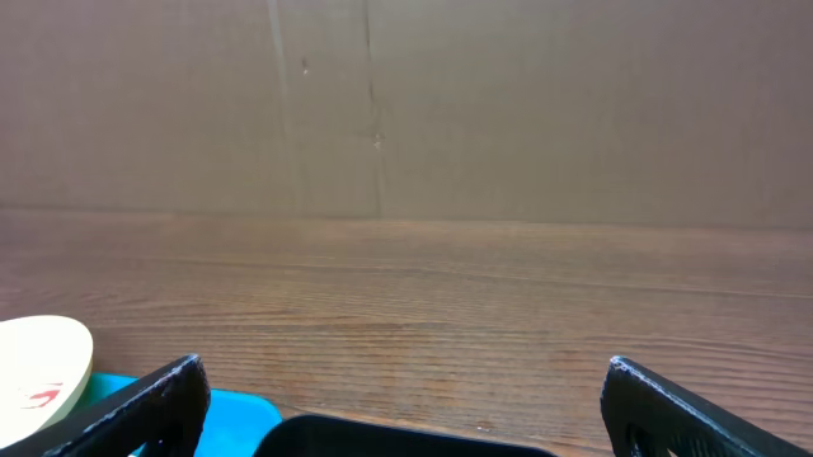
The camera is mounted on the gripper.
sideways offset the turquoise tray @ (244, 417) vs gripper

left 120 mm

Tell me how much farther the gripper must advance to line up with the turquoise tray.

approximately 149 mm

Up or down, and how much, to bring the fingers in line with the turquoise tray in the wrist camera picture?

down 188 mm

